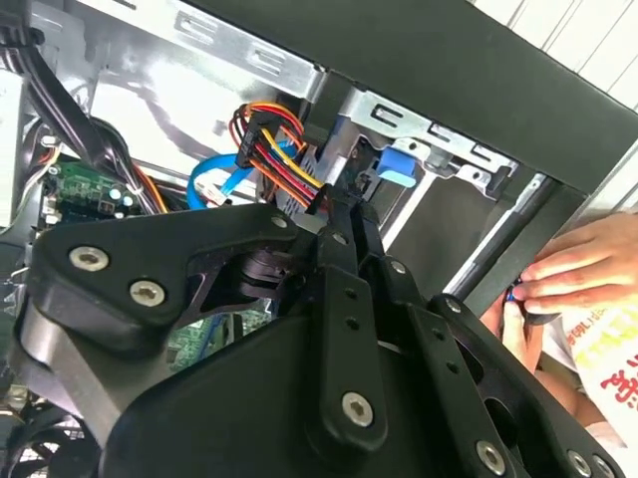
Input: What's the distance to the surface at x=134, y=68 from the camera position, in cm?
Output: Somewhere near 26.9 cm.
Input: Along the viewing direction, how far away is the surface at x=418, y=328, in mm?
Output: Its depth is about 91 mm.
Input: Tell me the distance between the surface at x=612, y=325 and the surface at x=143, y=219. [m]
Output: ~0.671 m
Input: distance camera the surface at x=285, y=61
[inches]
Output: I'd estimate 5.0 in.
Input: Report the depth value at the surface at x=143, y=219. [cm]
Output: Roughly 8.4 cm.
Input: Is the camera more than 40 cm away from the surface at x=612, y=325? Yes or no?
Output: yes
